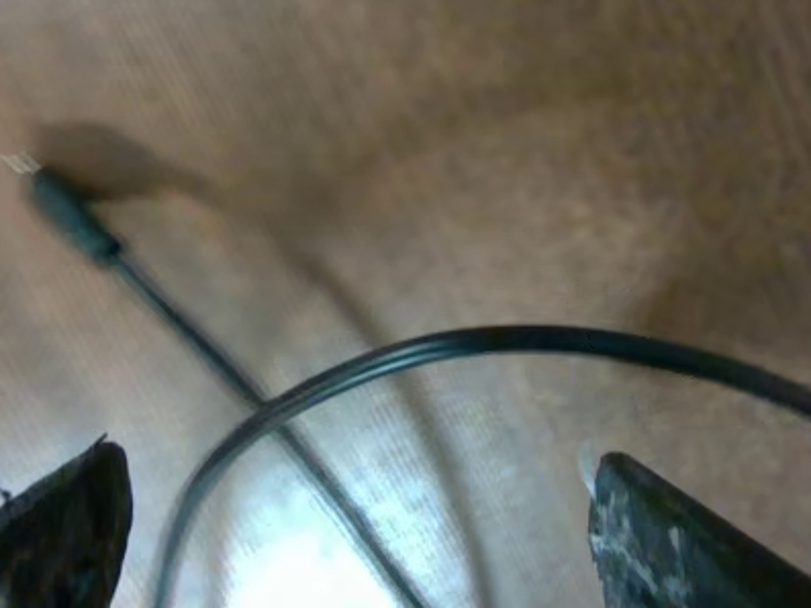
In the image from the wrist camera, what shift lines the gripper up on the small plug at pixel column 60, row 200? Use inches.
2.2 in to the left / 1.1 in up.

